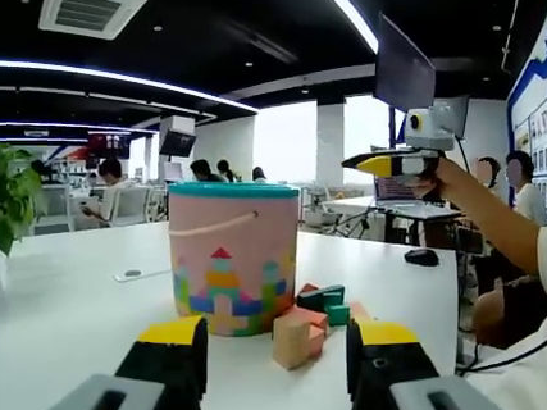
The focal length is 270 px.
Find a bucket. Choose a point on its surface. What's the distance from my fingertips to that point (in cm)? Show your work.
Where the fingertips would meet: pixel (265, 306), depth ≈ 12.4 cm
Bucket: pixel (233, 231), depth ≈ 32.0 cm
Ahead = object depth − fingertip depth = 32.0 − 12.4 = 19.6 cm
Right of the fingertips ≈ -4.1 cm
Down from the fingertips ≈ -1.6 cm
Distance = √(ahead² + right² + down²) = √(19.6² + (-4.1)² + (-1.6)²) = 20.1 cm
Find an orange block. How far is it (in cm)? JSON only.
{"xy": [317, 333], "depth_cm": 29.4}
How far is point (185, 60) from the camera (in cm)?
377.6
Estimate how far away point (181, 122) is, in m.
5.88
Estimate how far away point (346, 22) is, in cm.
272.6
